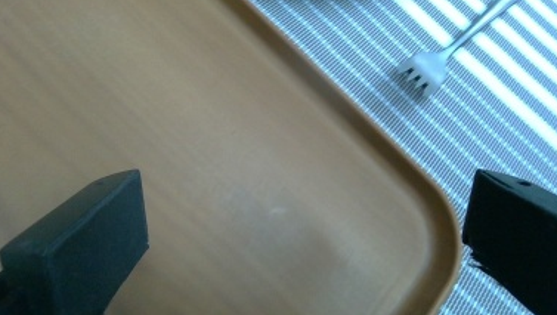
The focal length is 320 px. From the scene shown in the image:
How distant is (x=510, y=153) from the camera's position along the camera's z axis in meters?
0.18

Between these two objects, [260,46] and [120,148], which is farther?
[260,46]

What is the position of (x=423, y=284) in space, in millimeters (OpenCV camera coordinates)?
(64, 57, 142)

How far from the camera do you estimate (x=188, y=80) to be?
0.491ft

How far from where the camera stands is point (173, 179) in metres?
0.14

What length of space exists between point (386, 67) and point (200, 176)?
120 millimetres

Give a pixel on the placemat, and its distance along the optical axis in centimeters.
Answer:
(495, 108), 19.2 centimeters

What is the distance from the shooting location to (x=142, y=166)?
0.13 meters

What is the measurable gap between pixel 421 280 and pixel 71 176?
6.12 inches

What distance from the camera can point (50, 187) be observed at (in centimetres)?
12.4

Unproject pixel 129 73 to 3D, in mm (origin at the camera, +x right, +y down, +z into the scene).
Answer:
(-68, -38, 145)

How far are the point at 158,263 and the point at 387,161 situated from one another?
11.2 centimetres

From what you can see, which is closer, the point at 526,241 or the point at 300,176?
the point at 526,241

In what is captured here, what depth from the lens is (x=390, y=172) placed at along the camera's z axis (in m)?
0.16

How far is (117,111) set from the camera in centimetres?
13.8

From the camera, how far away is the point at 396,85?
18.1 cm

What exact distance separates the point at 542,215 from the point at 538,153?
0.508 ft

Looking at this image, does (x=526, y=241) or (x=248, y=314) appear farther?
(x=248, y=314)
